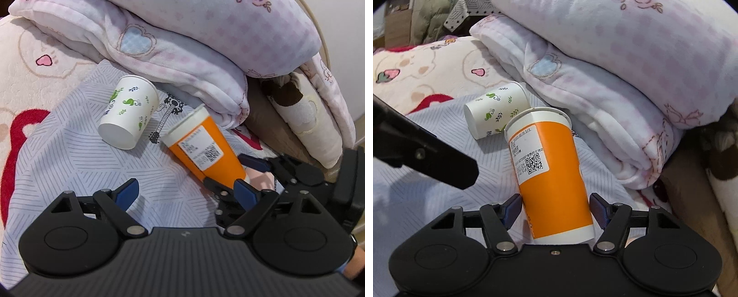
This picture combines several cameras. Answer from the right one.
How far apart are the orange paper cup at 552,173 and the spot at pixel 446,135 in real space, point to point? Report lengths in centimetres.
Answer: 17.1 centimetres
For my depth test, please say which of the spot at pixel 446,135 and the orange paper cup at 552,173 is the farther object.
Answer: The spot at pixel 446,135
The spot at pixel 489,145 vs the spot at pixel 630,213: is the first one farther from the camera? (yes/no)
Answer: Yes
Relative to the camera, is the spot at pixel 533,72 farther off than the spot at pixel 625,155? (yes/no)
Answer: Yes
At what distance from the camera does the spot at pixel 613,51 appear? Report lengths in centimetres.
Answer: 19.4 centimetres
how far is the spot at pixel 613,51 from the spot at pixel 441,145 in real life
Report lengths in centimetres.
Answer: 23.5 centimetres
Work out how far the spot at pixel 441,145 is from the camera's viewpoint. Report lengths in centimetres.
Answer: 6.1 centimetres
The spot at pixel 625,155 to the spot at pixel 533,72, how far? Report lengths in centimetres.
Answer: 22.4 centimetres
